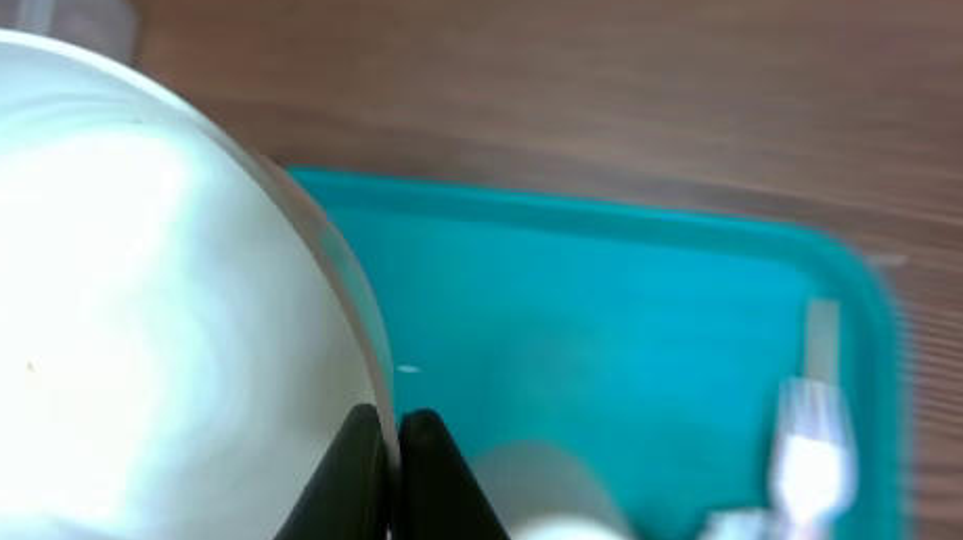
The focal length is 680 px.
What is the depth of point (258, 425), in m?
0.13
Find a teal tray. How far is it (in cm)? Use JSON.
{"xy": [595, 321], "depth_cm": 29.8}
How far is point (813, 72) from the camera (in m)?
0.32
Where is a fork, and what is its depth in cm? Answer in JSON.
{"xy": [815, 446], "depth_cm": 26.9}
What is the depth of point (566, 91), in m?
0.32
